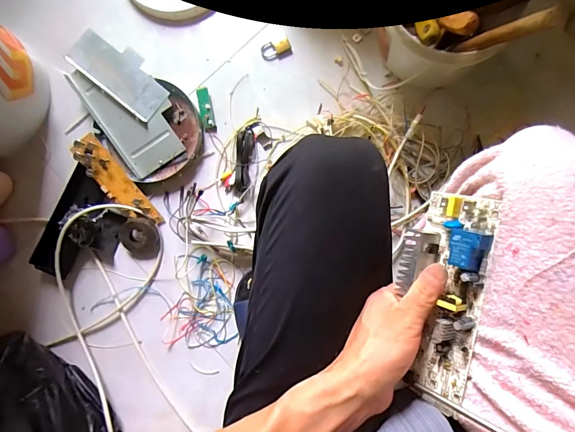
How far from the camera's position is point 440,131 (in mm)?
658

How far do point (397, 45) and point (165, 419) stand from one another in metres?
0.801

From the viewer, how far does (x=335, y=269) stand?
0.328 meters

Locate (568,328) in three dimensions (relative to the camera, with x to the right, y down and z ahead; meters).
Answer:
(0.202, 0.080, 0.244)

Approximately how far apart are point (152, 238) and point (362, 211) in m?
0.492

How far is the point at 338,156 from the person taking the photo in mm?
337

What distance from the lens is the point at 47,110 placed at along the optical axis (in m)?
0.750

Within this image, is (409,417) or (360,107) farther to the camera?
(360,107)

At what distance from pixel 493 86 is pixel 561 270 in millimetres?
561

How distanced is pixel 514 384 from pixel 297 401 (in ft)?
0.551

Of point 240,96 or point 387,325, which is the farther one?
point 240,96

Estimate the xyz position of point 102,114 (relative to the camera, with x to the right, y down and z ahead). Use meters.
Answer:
(-0.348, -0.194, 0.720)

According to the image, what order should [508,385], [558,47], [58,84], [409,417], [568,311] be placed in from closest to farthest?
[568,311]
[508,385]
[409,417]
[558,47]
[58,84]

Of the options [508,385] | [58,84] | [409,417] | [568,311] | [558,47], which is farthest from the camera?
[58,84]

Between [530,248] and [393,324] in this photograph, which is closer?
[530,248]

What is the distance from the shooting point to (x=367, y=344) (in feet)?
0.982

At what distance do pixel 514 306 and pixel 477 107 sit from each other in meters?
0.539

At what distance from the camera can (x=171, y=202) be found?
72.2 cm

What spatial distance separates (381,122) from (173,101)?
1.337 feet

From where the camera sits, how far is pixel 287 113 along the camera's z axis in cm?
71.6

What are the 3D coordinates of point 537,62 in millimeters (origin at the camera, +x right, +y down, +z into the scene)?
(493, -304, 677)

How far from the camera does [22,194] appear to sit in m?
0.761

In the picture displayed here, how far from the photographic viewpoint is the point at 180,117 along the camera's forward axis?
0.729m
